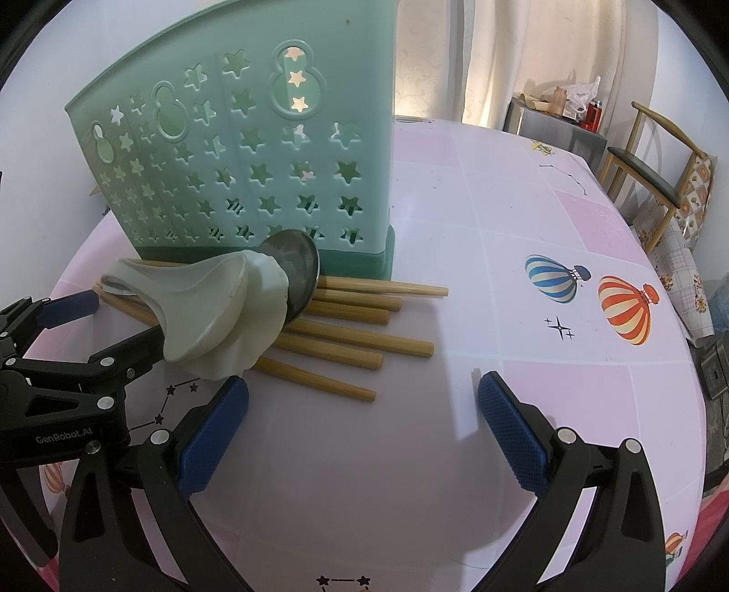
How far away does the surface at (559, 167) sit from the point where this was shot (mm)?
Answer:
267 mm
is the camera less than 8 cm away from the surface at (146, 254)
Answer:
no
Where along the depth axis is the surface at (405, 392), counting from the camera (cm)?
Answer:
10.5 cm
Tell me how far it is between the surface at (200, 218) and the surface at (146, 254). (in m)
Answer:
0.068 m
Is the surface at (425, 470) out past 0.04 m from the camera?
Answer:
yes
